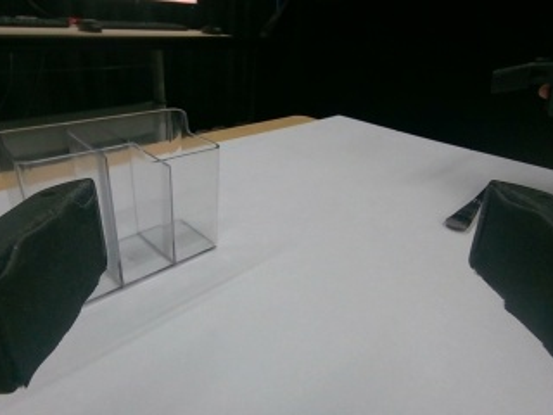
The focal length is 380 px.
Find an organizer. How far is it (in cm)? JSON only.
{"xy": [149, 163], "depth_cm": 22.9}
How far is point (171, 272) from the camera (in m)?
0.275
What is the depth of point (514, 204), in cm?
7.7
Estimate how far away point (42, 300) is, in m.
0.066
